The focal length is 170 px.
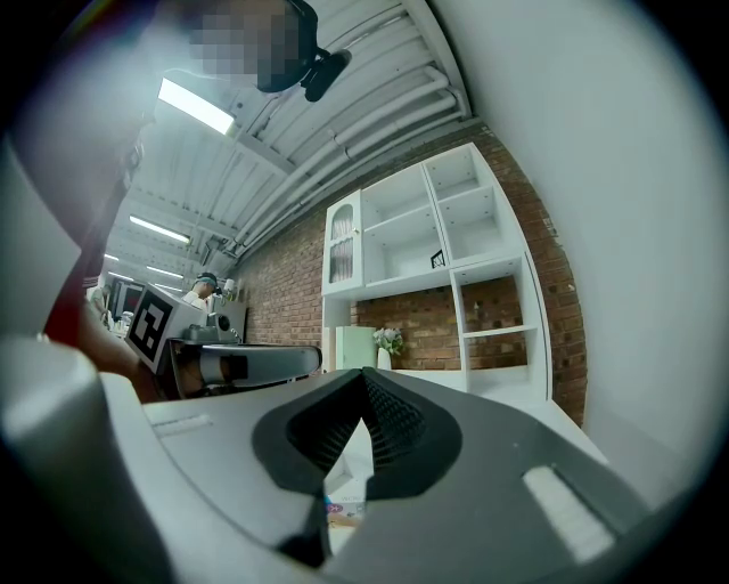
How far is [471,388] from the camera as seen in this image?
1.949ft

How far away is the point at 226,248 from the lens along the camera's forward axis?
2787mm

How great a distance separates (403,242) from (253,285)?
100.52 inches

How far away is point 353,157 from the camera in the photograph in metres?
1.342

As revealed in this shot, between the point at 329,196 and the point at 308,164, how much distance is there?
0.465 m

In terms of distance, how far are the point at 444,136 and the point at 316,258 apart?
5.344 feet

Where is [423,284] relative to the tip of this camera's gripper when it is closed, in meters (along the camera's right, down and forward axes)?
(0.293, -0.067, 0.717)

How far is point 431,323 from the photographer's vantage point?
0.911 metres

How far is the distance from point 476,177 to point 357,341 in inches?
45.29

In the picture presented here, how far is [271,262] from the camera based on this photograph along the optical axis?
227.8 cm

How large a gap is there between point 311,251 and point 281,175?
0.986 metres

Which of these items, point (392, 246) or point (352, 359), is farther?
point (392, 246)

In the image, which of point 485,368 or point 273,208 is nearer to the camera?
point 485,368

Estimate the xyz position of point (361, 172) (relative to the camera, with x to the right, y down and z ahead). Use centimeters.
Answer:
(-3.6, -116.3, 155.9)

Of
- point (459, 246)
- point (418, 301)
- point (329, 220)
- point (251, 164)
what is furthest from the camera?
point (251, 164)

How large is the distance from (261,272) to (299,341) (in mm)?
1534

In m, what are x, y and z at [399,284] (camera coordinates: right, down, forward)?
(0.163, -0.014, 0.814)

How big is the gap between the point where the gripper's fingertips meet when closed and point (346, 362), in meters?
0.762

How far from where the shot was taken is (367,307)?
3.855ft

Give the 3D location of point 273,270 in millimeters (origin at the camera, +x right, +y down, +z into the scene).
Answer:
(-1233, -224, 2162)

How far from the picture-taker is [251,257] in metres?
2.945

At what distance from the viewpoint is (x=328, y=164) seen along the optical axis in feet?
4.567

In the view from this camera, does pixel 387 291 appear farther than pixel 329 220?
No

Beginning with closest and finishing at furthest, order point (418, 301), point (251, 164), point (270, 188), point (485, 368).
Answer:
point (485, 368)
point (418, 301)
point (251, 164)
point (270, 188)

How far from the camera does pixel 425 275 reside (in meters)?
0.696

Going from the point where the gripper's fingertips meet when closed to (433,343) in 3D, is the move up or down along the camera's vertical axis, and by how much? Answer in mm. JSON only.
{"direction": "down", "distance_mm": 254}

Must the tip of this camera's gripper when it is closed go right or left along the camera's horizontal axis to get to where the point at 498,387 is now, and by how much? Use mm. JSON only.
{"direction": "right", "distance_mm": 558}
